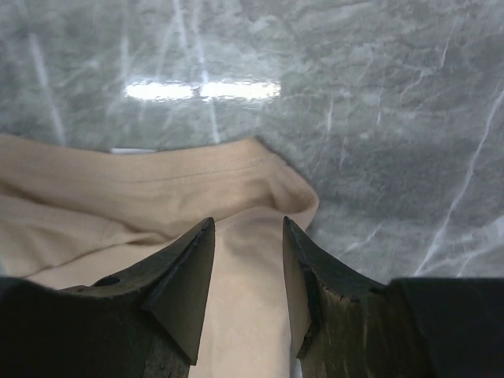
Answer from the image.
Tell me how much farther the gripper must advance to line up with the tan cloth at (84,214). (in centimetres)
About 3.6 cm.

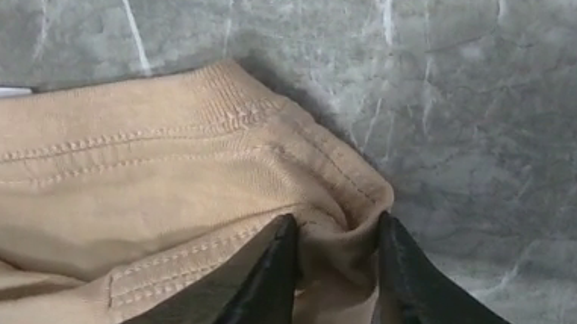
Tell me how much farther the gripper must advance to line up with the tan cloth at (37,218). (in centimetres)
About 1.4 cm.

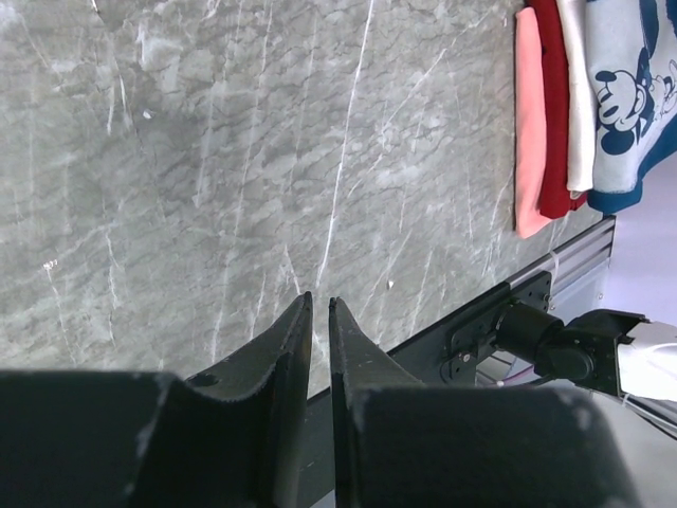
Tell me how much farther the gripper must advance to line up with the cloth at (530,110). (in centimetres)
About 29.4 cm.

